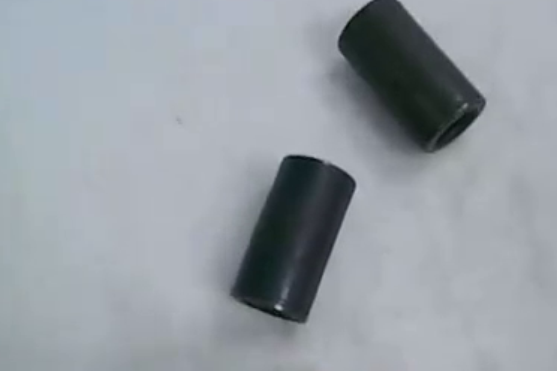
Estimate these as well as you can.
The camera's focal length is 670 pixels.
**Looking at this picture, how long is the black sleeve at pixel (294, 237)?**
35 millimeters

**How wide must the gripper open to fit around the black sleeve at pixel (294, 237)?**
17 millimeters

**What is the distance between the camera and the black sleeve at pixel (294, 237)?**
144 millimeters

